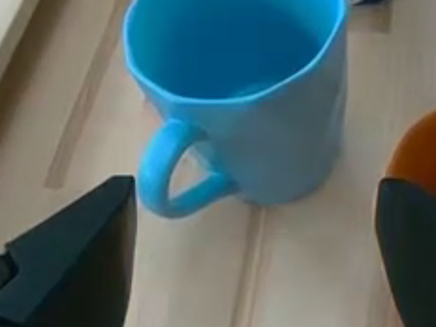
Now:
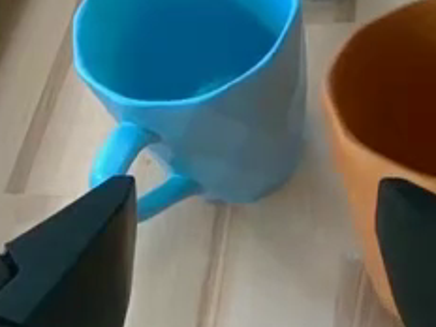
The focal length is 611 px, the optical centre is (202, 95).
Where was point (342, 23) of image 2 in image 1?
[378, 33]
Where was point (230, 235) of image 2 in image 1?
[265, 235]
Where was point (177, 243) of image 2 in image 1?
[212, 241]
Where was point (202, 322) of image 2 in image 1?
[236, 318]
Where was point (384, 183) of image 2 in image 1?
on the gripper
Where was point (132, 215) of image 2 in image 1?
on the gripper
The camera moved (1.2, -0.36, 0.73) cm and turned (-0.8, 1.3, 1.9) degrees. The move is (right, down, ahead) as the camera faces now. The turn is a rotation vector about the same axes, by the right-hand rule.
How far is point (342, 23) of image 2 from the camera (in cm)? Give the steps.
Match in image 1: (378, 33)
Lens distortion: small
With the camera's turn undone = (378, 33) rotated by (0.8, -1.3, -1.9) degrees = (361, 19)
Disparity in x = 361 - 342 = 19 px
Pixels from centre = 361 - 202 = 159 px
Depth = (focal length * move right - pixels from centre * move ahead) / disparity = (611 * 1.2 - 159 * 0.73) / 19 = (733.2 - 116.07) / 19 = 617.13 / 19 = 32.5 cm
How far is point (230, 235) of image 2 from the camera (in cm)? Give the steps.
Match in image 1: (265, 235)
Lens distortion: small
With the camera's turn undone = (265, 235) rotated by (0.8, -1.3, -1.9) degrees = (255, 224)
Disparity in x = 255 - 230 = 25 px
Pixels from centre = 255 - 202 = 53 px
Depth = (focal length * move right - pixels from centre * move ahead) / disparity = (611 * 1.2 - 53 * 0.73) / 25 = (733.2 - 38.69) / 25 = 694.51 / 25 = 27.8 cm
